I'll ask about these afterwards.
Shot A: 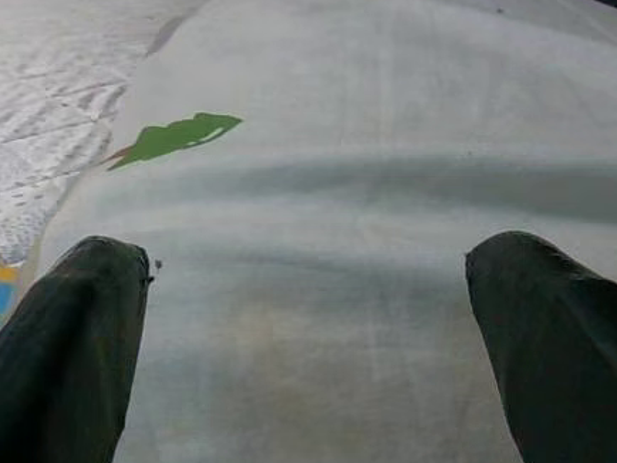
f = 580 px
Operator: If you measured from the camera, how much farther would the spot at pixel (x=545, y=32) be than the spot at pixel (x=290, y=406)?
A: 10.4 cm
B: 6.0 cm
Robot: B: 6.0 cm
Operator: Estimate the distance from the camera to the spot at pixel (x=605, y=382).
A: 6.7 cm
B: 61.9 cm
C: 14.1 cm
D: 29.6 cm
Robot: A: 6.7 cm
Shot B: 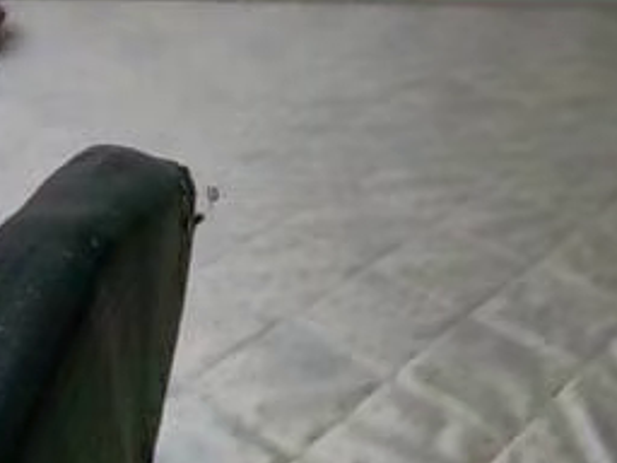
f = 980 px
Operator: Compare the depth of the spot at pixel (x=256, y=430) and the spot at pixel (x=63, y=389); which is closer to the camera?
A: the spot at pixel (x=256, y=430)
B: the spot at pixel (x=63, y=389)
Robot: B: the spot at pixel (x=63, y=389)
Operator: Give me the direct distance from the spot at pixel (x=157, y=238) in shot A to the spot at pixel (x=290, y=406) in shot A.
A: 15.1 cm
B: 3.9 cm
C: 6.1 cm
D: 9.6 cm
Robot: C: 6.1 cm
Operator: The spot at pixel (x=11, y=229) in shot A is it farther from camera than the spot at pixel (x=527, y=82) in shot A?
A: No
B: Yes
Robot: B: Yes
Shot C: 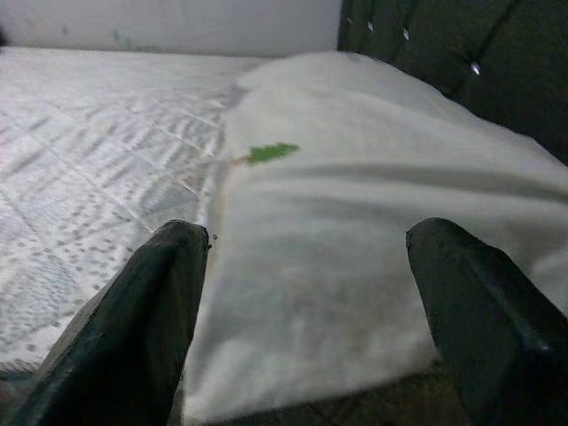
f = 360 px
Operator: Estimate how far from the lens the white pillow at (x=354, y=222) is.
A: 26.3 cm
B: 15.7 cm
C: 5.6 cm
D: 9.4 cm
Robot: A: 26.3 cm
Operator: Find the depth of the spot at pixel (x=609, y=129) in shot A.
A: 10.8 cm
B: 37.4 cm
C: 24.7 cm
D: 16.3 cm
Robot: D: 16.3 cm
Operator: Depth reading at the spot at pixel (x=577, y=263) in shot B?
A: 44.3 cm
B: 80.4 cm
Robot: B: 80.4 cm
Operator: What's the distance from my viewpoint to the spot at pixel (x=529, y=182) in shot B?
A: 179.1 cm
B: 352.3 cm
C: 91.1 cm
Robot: C: 91.1 cm
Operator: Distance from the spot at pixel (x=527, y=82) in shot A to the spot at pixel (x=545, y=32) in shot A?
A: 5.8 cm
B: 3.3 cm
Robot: B: 3.3 cm
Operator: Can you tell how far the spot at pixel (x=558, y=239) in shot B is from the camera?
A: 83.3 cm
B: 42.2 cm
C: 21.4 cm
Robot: A: 83.3 cm
